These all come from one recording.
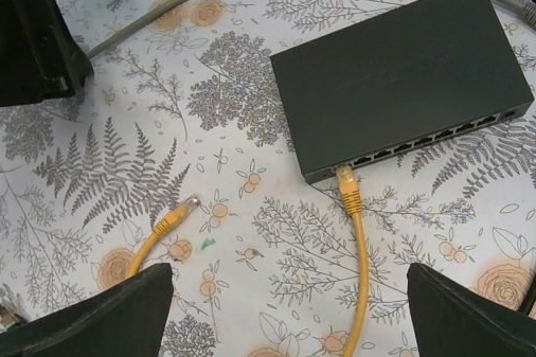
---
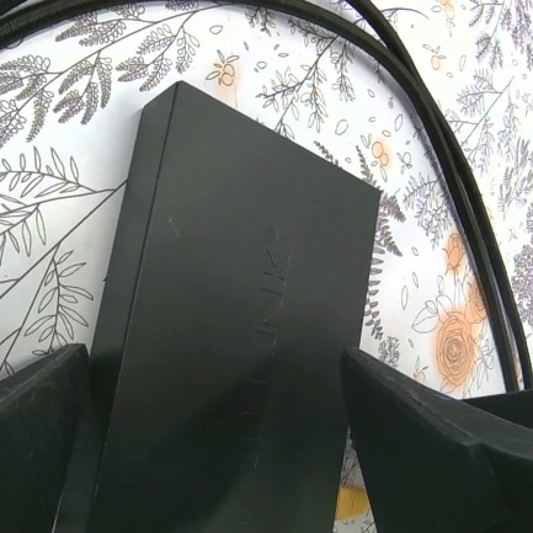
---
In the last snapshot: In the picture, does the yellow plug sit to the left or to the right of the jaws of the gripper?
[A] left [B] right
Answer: [B]
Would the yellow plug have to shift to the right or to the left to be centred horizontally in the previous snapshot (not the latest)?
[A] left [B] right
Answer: [A]
